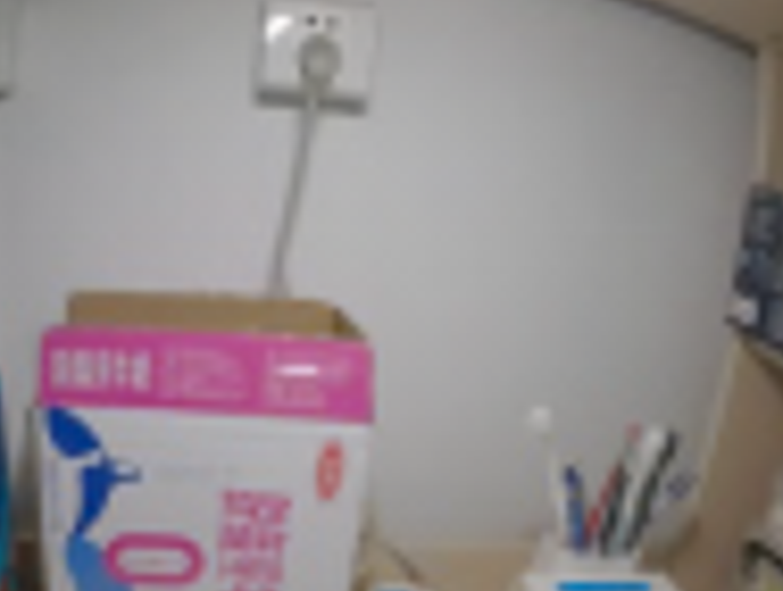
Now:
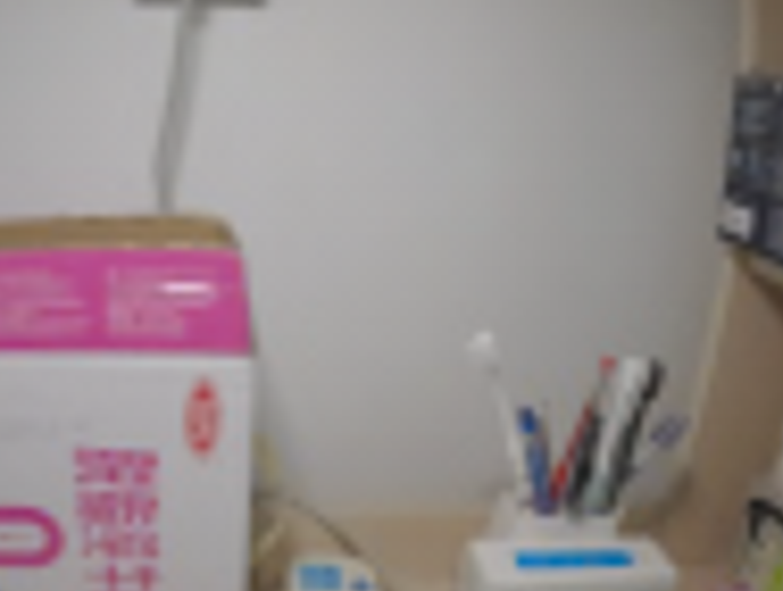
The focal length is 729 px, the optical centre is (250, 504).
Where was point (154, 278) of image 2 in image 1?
[303, 361]
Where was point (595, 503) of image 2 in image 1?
[621, 543]
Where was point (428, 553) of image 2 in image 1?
[480, 583]
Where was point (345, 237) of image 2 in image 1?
[422, 317]
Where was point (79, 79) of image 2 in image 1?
[206, 168]
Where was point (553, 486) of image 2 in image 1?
[588, 529]
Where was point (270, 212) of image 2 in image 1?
[362, 294]
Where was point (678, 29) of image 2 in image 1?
[704, 137]
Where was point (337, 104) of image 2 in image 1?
[421, 204]
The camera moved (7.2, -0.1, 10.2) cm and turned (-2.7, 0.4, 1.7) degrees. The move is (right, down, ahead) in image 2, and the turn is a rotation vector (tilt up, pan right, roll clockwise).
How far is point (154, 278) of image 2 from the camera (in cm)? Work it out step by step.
In image 1: (303, 361)
Lens distortion: too large to triangulate
Estimated depth: about 33.6 cm
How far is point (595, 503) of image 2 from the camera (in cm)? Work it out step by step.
In image 1: (621, 543)
Lens distortion: too large to triangulate
Estimated depth: about 45.7 cm
